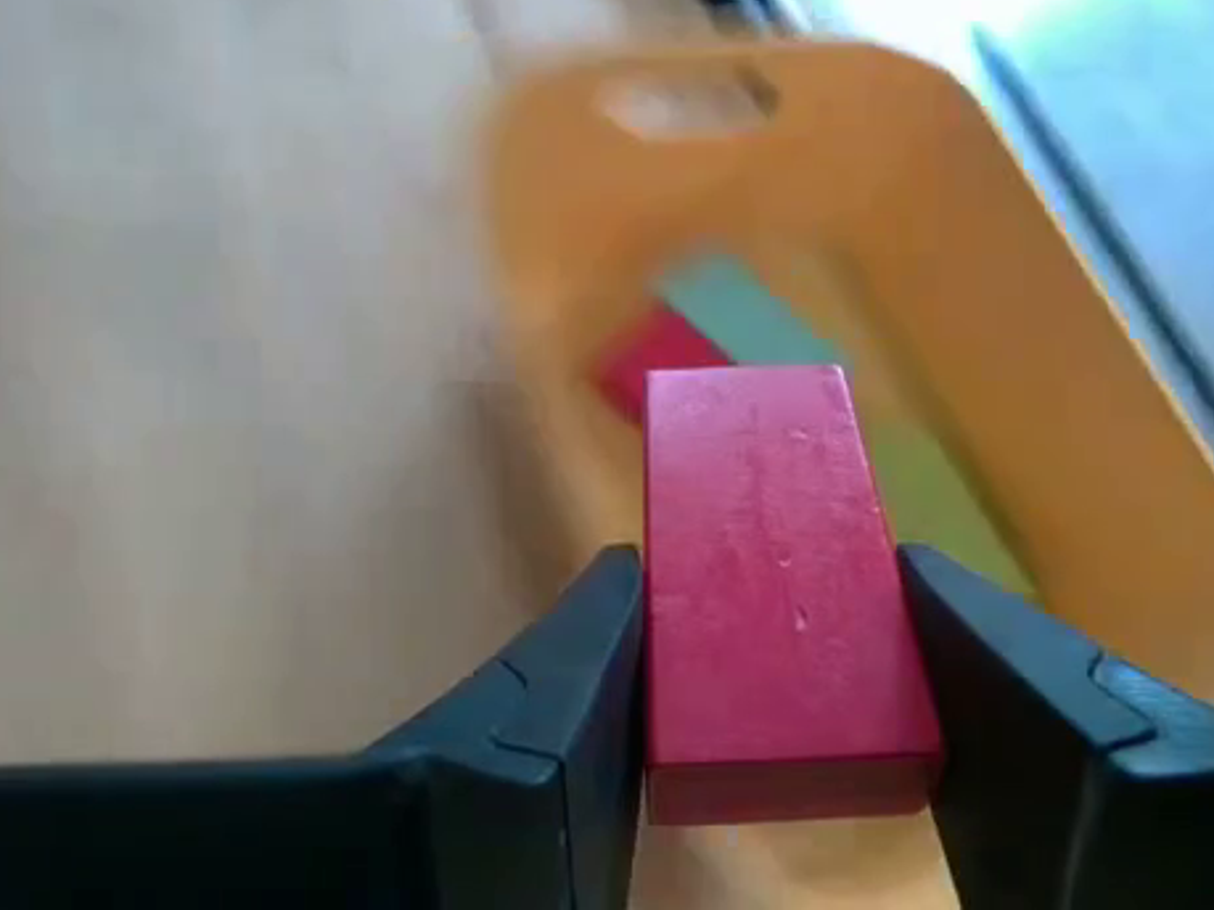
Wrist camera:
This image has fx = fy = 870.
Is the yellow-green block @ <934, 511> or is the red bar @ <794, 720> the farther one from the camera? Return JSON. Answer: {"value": "yellow-green block"}
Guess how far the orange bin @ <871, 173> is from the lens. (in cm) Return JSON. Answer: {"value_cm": 26.2}
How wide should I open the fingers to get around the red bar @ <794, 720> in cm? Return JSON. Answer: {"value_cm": 2.8}
